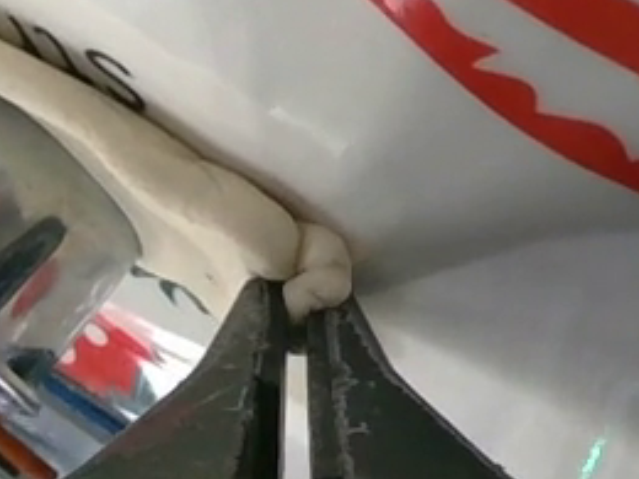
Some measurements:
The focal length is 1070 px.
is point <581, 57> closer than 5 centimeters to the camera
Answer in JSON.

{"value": false}

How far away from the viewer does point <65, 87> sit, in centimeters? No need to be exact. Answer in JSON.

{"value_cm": 14}

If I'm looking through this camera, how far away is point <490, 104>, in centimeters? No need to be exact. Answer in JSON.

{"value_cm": 9}

